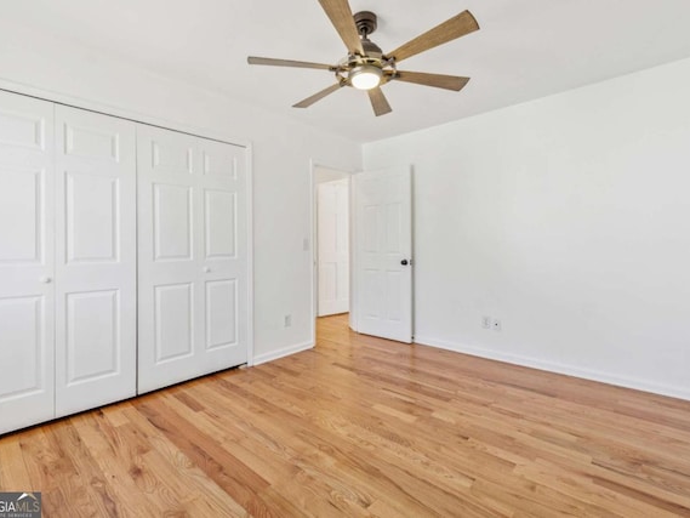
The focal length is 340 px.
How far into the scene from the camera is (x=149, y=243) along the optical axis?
2.64 m

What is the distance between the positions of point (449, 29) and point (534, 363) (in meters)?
2.87

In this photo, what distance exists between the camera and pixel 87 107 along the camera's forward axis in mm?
2333

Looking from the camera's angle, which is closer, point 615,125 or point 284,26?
point 284,26

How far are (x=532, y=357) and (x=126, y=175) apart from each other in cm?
372

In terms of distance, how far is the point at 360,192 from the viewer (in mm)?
4333

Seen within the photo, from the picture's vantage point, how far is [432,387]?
2.73 metres

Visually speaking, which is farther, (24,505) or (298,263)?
(298,263)

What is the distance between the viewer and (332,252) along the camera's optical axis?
589 centimetres

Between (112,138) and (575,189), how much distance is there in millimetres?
3659

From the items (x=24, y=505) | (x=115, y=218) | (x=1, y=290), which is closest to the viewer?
(x=24, y=505)

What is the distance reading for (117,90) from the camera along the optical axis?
2461mm

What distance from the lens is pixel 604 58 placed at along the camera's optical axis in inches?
95.0

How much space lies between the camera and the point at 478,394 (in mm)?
2599

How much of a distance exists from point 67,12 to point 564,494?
3.60m

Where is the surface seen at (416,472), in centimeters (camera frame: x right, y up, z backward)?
(36, -108, -172)

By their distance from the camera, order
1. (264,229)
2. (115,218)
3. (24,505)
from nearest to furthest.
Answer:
1. (24,505)
2. (115,218)
3. (264,229)

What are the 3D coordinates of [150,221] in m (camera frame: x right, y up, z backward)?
(-1.47, 0.29, -2.64)

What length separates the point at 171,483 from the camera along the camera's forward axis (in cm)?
167

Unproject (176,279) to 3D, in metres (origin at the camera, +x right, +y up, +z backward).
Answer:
(-1.36, -0.17, -2.80)

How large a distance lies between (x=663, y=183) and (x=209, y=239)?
3.61 m

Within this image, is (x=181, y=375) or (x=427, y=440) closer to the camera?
(x=427, y=440)

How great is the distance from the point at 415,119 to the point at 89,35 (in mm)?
2724
